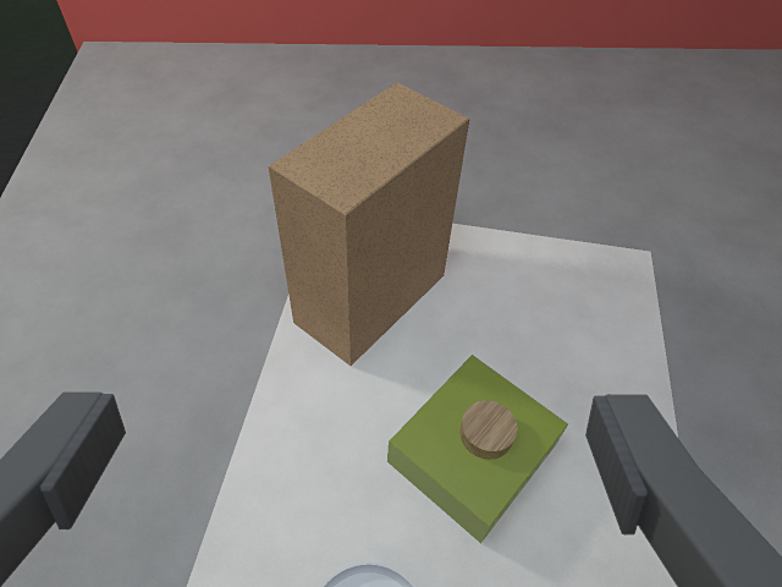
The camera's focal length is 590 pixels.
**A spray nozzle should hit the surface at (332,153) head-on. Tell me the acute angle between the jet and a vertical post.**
0 degrees.

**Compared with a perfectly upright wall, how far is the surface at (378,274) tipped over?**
0 degrees.

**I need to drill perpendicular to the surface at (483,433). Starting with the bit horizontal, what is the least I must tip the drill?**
90 degrees.

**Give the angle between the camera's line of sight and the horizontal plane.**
52 degrees.

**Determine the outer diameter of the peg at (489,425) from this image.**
3 centimeters.

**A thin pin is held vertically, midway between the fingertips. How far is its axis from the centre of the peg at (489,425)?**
13 centimeters.

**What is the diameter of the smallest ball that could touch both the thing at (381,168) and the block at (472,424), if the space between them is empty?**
7 centimeters.

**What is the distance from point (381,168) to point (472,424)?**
16 centimeters.

